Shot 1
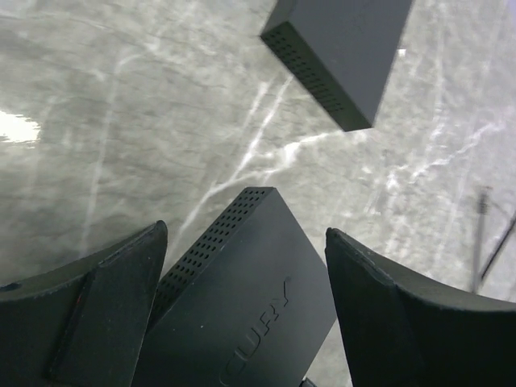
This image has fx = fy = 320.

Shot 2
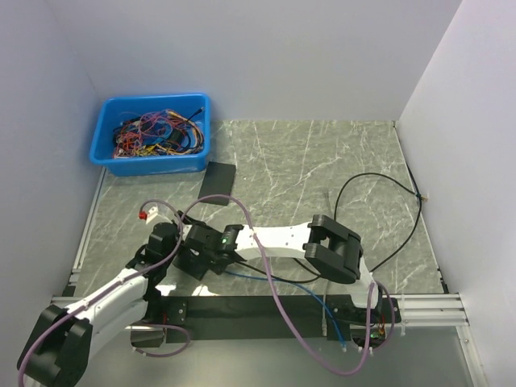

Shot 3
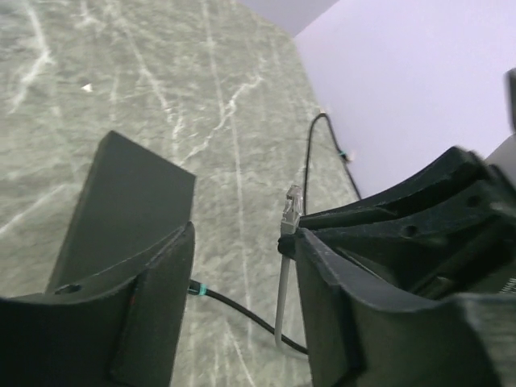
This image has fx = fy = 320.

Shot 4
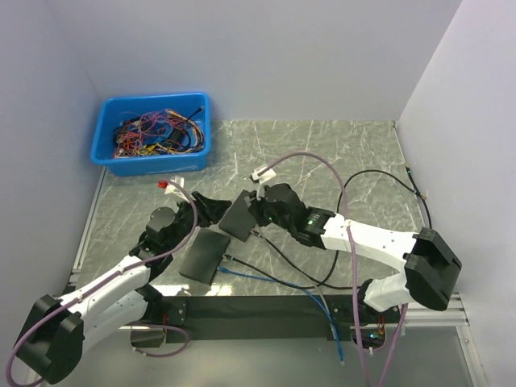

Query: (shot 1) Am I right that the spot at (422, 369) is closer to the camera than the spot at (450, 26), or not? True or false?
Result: True
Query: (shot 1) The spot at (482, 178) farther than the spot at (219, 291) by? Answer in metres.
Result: 0.325 m
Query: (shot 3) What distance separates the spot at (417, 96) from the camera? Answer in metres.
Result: 0.701 m
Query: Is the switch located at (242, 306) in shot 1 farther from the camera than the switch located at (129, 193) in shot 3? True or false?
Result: False
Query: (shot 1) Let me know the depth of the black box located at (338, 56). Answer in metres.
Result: 0.198 m
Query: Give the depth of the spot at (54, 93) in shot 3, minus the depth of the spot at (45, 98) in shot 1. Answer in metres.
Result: 0.166 m
